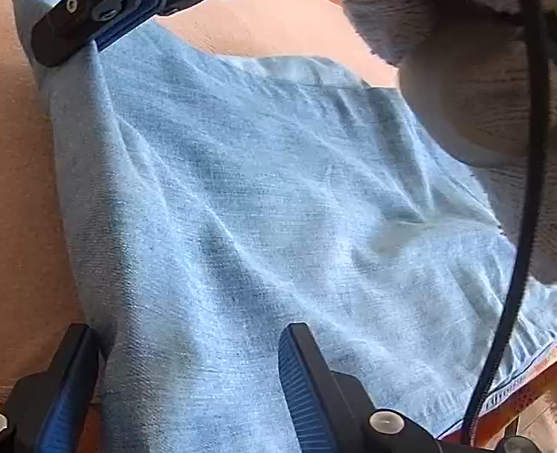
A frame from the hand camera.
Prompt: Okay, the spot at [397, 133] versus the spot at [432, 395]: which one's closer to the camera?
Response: The spot at [432, 395].

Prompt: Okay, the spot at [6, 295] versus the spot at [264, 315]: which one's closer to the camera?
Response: The spot at [6, 295].

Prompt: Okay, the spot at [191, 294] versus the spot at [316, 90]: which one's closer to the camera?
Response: The spot at [191, 294].

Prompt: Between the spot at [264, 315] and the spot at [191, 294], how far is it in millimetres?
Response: Roughly 37 millimeters.

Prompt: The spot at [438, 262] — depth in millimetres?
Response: Roughly 279 millimeters.

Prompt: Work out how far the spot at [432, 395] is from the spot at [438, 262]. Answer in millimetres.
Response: Roughly 94 millimeters.

